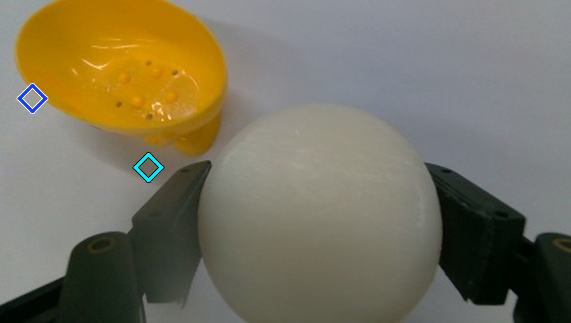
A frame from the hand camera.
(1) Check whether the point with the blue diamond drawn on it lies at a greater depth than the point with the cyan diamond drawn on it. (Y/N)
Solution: Y
